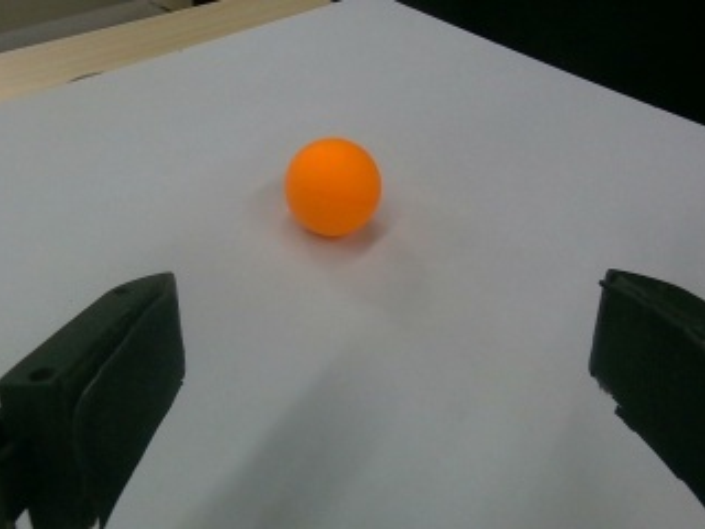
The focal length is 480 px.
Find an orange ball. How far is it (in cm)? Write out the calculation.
Pixel: (333, 177)
Edge pixels: (332, 139), (332, 236)
Span in the image = 236 - 139 = 97 px
Actual span: about 3.8 cm
Distance = focal length * actual span / span in the image = 480 * 3.8 / 97 = 18.8 cm
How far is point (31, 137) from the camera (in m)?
0.23
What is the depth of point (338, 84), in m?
0.30
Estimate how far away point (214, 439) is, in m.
0.14
